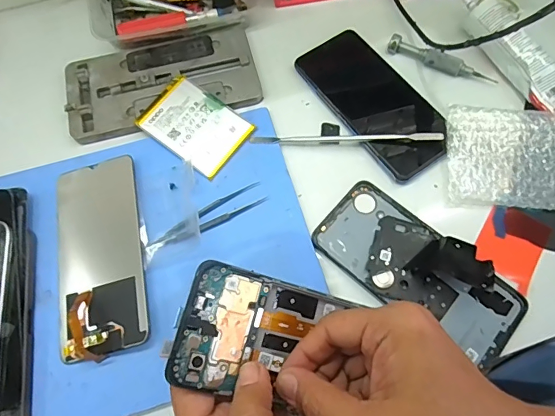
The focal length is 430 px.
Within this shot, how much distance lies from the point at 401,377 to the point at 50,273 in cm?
28.2

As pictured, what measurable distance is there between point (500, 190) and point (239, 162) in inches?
8.86

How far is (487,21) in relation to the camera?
0.396m

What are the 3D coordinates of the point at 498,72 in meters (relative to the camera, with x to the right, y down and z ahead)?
(0.217, -0.132, 0.411)

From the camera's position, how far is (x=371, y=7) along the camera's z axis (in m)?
0.444

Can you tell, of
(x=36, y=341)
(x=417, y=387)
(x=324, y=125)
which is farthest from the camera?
(x=324, y=125)

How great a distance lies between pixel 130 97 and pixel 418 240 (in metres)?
0.289

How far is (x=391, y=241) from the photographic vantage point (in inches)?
13.93

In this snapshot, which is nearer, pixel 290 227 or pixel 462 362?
pixel 462 362

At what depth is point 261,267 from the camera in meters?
0.346

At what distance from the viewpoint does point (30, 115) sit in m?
0.416

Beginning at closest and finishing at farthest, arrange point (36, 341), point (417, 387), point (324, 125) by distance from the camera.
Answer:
1. point (417, 387)
2. point (36, 341)
3. point (324, 125)

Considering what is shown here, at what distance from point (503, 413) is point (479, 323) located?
119 mm

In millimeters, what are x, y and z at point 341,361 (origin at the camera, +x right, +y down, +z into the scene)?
(40, 95, 272)

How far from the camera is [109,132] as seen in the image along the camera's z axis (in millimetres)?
397

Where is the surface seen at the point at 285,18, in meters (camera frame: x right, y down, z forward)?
(0.009, -0.201, 0.447)

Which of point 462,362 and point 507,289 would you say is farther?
point 507,289

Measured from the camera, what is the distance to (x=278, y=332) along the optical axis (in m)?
0.282

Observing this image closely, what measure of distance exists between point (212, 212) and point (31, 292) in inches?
5.90

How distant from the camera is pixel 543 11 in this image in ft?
0.805

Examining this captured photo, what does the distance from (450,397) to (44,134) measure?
1.292ft

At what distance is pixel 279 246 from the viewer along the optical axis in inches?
13.84

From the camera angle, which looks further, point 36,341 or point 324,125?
point 324,125
